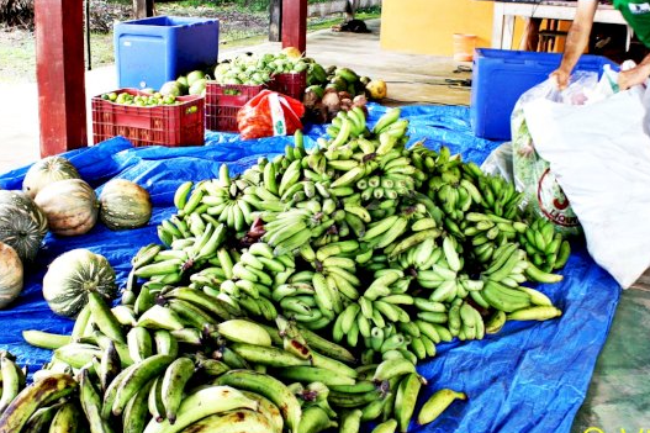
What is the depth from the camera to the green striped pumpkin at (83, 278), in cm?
323.2
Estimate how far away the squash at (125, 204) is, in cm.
416.8
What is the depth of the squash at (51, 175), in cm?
432.8
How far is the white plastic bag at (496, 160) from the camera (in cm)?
475.8
